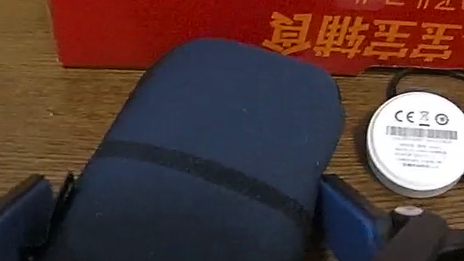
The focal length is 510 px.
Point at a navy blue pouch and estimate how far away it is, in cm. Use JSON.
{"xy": [188, 217], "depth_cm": 12.7}
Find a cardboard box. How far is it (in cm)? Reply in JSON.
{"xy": [345, 0], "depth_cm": 19.2}
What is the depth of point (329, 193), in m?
0.136
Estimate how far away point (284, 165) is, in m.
0.143
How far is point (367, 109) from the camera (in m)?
0.204
